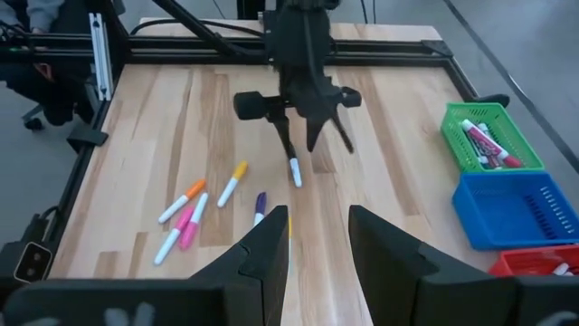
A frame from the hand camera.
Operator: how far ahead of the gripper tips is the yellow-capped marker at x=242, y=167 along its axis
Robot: 0.351 meters forward.
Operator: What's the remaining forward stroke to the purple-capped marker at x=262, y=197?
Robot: About 0.309 meters along the axis.
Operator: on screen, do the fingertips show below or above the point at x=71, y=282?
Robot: In the shot, the fingertips are above the point at x=71, y=282.
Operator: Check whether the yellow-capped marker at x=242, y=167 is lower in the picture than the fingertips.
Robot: No.
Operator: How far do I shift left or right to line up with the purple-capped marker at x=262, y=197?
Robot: Something like 0.054 meters left.
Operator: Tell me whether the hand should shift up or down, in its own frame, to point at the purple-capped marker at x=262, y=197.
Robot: You'd move down.
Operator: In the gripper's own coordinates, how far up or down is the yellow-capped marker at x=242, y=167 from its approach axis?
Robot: It's 0.117 meters down.
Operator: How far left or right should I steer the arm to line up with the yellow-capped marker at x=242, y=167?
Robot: From here, 0.091 meters left.
